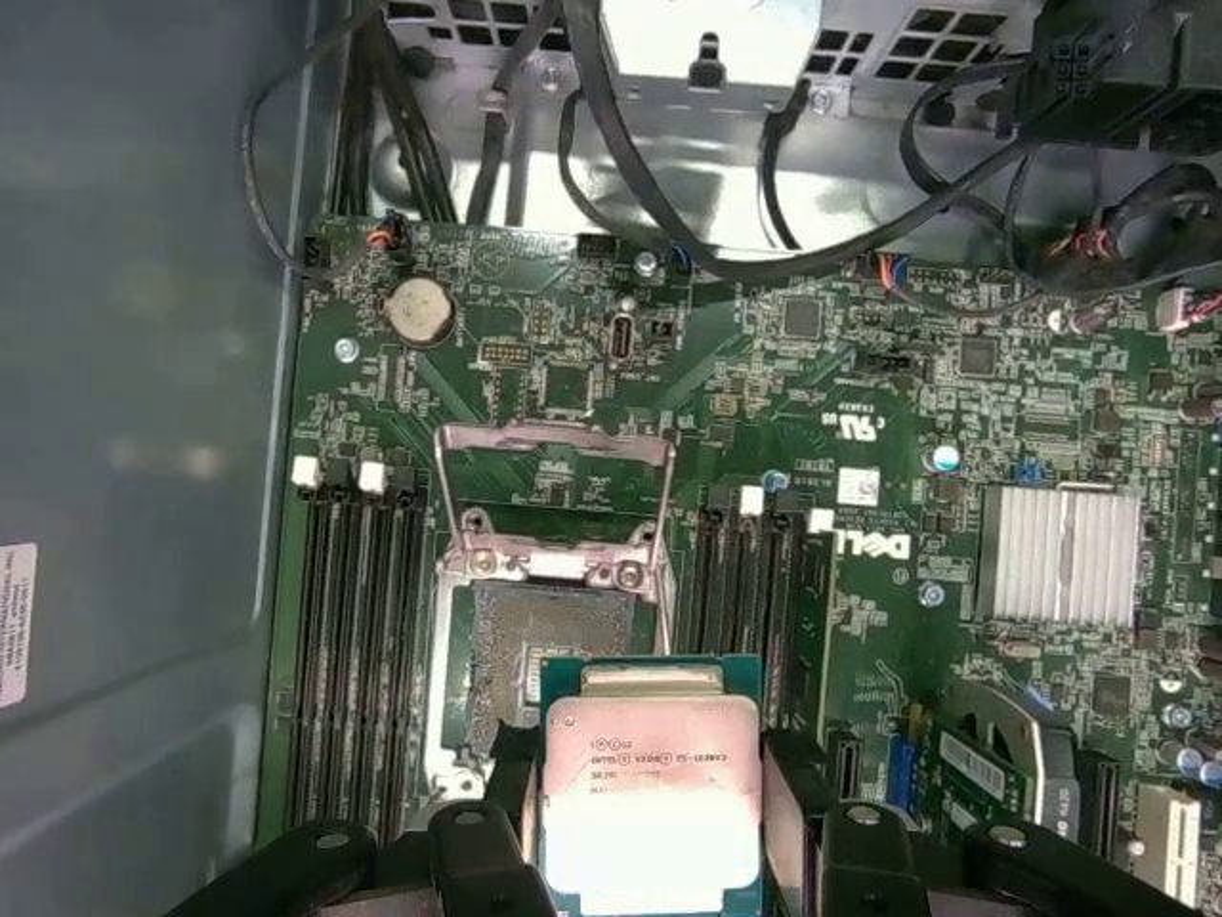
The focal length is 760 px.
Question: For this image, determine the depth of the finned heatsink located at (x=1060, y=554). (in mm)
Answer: 234 millimetres, roughly.

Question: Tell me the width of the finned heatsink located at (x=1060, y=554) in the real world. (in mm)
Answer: Around 48 millimetres, I'd say.

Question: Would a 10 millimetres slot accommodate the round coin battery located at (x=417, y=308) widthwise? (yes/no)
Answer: No

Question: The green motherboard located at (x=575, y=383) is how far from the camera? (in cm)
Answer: Its depth is about 24.7 centimetres.

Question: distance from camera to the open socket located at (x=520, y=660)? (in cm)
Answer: The camera is 24.0 centimetres from the open socket located at (x=520, y=660).

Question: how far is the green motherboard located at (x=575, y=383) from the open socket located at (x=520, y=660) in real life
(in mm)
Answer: Around 90 millimetres, point to point.

